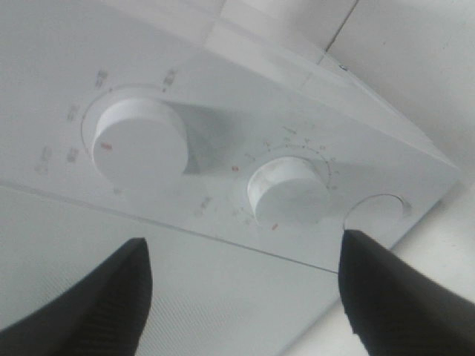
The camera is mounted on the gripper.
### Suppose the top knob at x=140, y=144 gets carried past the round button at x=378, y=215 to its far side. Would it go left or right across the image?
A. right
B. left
A

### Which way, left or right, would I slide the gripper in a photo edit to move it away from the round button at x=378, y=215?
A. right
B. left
B

